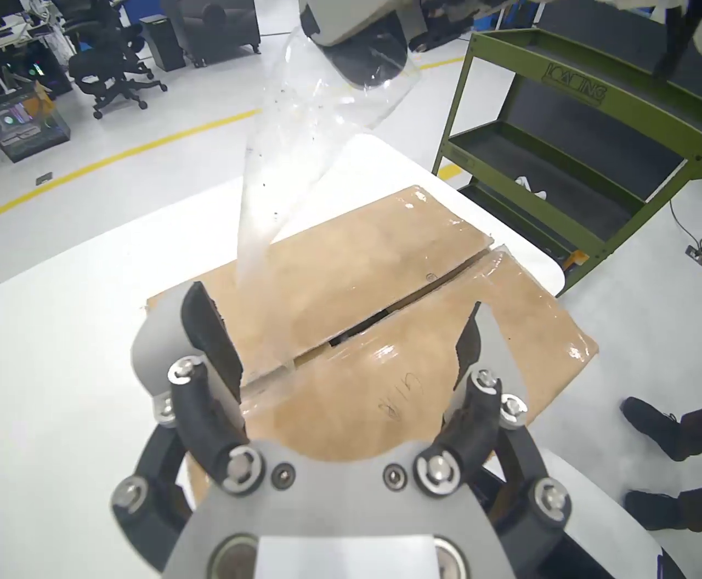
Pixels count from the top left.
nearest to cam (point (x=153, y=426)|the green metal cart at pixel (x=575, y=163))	point (x=153, y=426)
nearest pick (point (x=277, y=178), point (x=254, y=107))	point (x=277, y=178)
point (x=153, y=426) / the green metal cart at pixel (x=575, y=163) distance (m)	1.39
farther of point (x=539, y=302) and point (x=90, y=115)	point (x=90, y=115)
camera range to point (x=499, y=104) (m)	2.19
